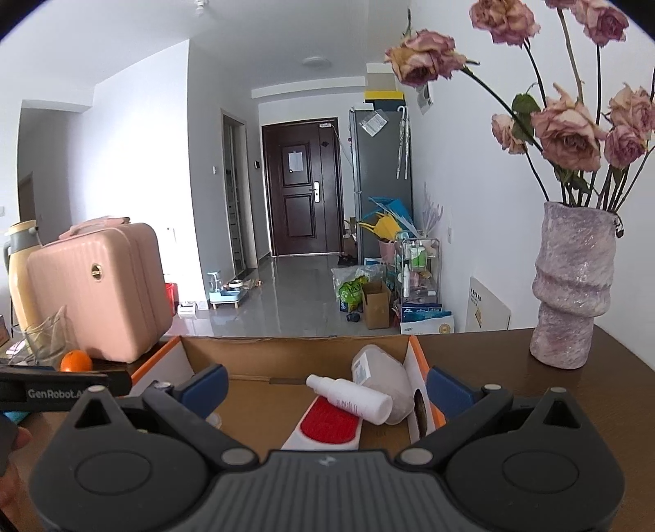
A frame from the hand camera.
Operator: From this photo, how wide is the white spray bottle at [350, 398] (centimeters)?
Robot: 2.7cm
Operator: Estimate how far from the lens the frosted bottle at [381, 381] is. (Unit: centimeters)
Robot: 30.0cm
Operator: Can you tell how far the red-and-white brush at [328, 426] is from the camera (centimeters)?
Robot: 24.6cm
